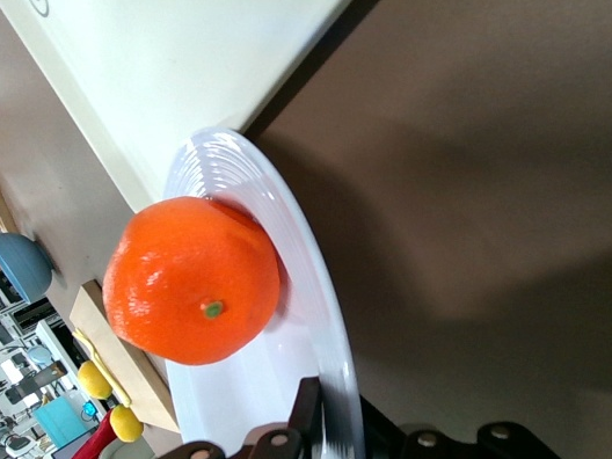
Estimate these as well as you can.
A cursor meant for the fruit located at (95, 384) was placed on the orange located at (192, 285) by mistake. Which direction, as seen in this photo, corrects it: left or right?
left
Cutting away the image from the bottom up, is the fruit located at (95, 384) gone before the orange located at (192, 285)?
yes
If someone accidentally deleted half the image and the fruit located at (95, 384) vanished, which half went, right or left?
left
